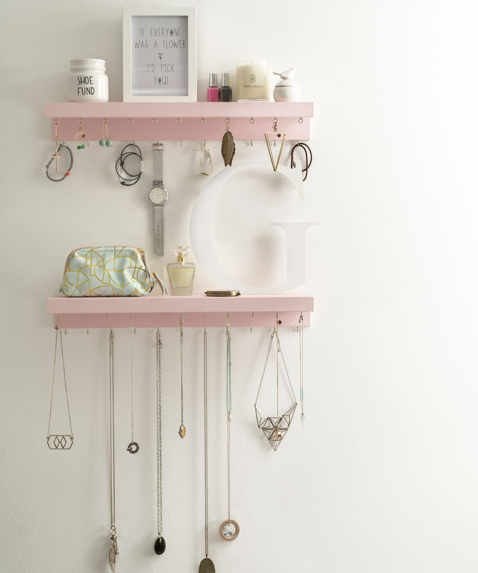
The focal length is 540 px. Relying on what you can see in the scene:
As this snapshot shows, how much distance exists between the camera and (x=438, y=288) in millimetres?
1397

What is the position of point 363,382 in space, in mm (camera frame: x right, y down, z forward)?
(321, 248, 1394)

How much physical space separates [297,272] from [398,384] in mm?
405

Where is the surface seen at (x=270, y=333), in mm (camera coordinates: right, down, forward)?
(81, 119, 1377)

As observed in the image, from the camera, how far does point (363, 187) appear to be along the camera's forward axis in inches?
54.1

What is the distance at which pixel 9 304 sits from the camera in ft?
4.46

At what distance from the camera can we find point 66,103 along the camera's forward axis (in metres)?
1.24

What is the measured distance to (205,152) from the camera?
1352 mm

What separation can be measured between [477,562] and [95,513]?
1008 mm

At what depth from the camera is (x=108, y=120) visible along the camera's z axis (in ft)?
4.33

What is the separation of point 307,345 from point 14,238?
79cm

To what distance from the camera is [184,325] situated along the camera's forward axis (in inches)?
53.3

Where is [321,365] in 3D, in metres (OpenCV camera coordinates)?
(0.21, 0.20, 1.39)

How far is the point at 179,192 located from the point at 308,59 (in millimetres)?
463

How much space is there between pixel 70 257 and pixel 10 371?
36cm

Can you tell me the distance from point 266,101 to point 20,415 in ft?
3.24

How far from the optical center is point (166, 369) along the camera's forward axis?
1379 mm

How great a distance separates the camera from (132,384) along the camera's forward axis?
1.38 meters
